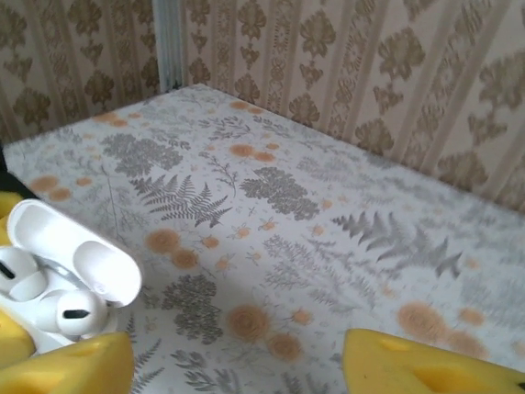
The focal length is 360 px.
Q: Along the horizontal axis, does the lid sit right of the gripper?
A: Nope.
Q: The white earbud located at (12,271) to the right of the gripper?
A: Nope.
